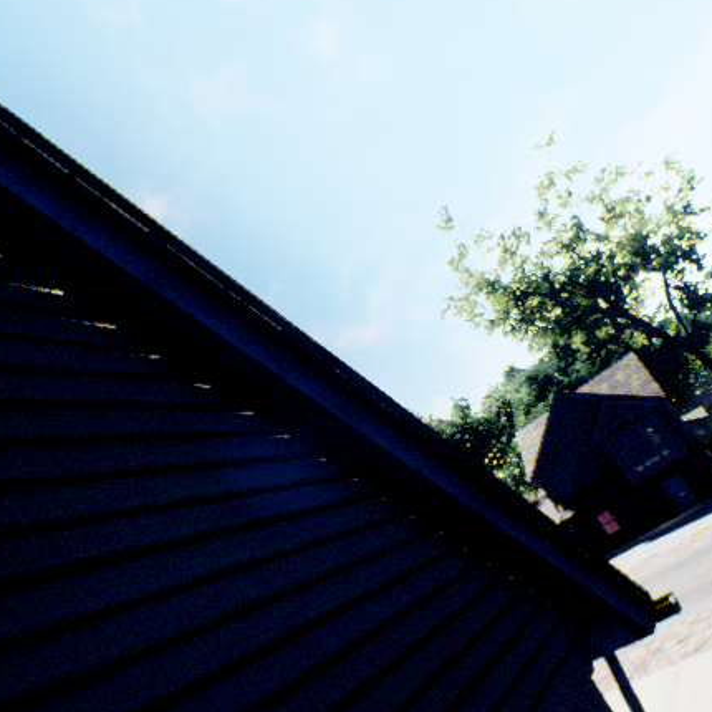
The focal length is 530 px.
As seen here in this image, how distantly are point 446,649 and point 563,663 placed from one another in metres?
1.31

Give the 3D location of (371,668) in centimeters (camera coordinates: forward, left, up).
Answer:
(219, -7, -136)

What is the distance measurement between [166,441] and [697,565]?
22.7 m

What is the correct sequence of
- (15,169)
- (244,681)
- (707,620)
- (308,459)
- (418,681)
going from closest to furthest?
(244,681)
(15,169)
(418,681)
(308,459)
(707,620)

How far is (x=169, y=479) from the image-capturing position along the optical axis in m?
2.14

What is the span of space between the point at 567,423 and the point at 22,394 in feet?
131

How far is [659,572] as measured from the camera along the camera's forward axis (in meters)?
21.2

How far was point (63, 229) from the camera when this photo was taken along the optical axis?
81.4 inches

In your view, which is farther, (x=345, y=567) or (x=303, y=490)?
(x=303, y=490)

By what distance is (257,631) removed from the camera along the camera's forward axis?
193 centimetres

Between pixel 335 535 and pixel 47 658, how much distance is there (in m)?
1.39

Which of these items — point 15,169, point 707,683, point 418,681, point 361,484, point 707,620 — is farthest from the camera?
point 707,620

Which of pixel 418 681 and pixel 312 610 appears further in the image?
pixel 418 681

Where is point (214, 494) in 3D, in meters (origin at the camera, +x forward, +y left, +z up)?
(2.24, 0.60, -0.60)

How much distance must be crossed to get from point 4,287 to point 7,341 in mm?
298

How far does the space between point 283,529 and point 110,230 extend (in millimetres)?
1466

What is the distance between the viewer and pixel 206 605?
186 cm

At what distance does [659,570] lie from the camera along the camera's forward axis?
21.4m

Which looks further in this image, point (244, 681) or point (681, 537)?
point (681, 537)

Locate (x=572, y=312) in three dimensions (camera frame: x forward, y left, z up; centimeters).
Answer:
(2623, -1082, 207)

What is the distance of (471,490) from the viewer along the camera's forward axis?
3081 mm

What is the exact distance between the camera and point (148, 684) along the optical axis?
1.55m

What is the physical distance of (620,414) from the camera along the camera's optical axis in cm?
3493
